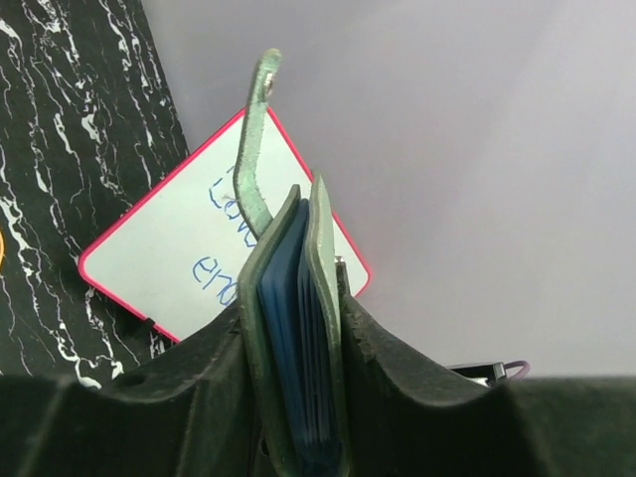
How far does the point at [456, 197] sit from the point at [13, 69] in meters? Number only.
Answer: 0.648
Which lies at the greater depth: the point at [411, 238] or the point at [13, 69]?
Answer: point at [411, 238]
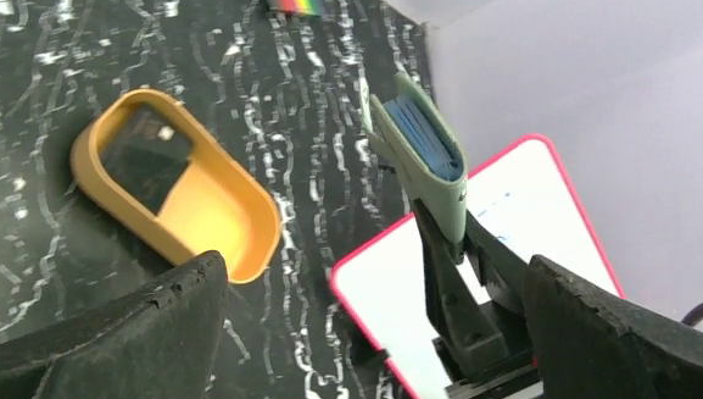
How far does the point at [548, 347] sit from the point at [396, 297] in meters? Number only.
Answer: 0.497
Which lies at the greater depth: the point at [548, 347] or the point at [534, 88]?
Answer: point at [534, 88]
